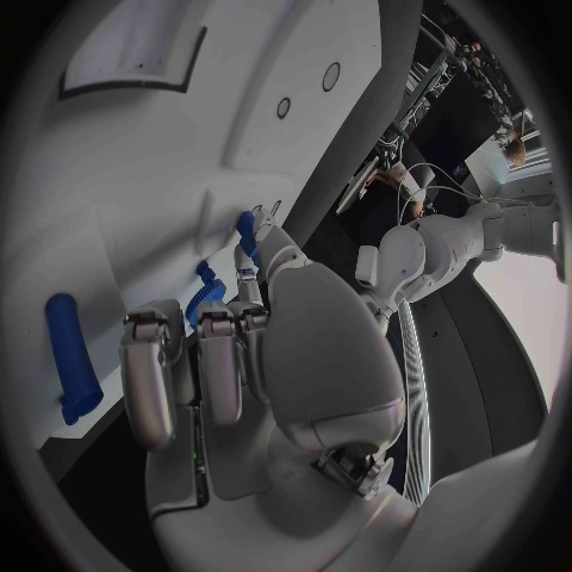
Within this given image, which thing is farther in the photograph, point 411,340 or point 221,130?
point 411,340

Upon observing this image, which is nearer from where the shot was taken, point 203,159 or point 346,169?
point 203,159

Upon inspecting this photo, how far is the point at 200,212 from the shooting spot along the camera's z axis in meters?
0.10

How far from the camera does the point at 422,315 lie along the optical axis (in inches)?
74.35

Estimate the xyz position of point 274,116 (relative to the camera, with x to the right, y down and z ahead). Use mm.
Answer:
(-4, -85, 78)

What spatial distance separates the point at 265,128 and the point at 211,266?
0.12 m

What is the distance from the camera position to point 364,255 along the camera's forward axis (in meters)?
0.23

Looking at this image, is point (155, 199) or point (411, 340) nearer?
point (155, 199)

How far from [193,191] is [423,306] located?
299.3cm

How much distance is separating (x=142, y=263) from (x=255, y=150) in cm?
9.3

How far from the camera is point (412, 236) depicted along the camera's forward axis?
0.19 m

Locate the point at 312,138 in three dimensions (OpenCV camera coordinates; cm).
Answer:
(3.1, -11.7, 13.1)

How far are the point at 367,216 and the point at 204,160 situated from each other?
9.150ft

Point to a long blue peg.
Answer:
[72,355]

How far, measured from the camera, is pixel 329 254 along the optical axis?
1.69 m

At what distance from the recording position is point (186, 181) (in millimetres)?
71

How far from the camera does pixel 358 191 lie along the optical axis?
63.03 inches

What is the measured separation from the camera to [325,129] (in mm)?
136
